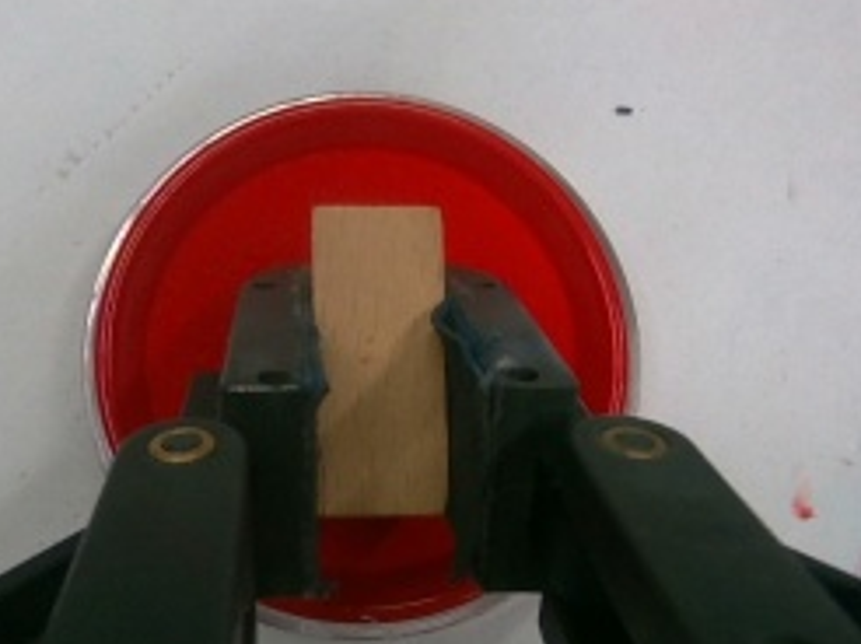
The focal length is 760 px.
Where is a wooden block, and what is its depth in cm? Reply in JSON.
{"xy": [376, 243], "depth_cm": 8.2}
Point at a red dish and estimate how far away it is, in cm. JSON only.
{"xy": [348, 148], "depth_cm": 11.5}
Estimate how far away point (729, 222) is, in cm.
12.6
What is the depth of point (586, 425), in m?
0.078
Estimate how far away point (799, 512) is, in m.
0.119
